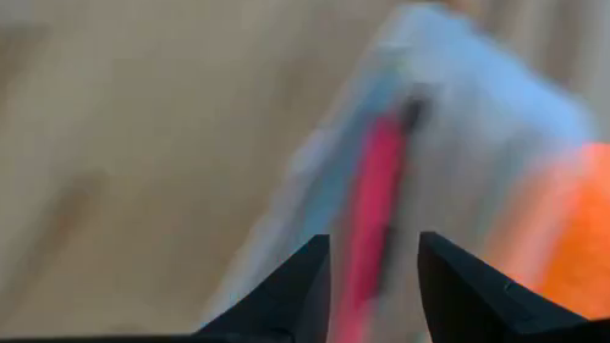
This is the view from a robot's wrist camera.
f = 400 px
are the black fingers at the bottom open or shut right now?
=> They're open, with a gap between them.
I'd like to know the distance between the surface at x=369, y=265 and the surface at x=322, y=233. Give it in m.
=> About 0.033 metres
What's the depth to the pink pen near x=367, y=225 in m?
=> About 0.221 metres
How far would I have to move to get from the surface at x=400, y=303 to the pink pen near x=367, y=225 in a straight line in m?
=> About 0.048 metres
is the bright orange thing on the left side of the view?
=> No, on the right
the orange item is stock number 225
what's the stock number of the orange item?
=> 225
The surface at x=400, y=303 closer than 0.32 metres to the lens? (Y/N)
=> Y
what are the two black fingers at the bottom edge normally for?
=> Gripping and picking up objects
